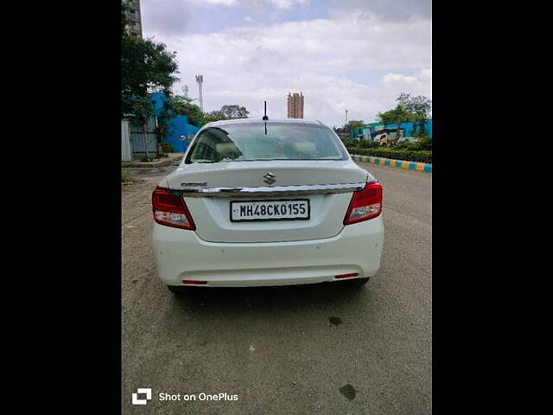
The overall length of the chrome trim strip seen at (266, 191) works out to 1.31m.
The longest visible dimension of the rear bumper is 1.57m.
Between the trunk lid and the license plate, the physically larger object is the trunk lid.
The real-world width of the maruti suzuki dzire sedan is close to 1.58m.
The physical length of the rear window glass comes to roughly 1.31m.
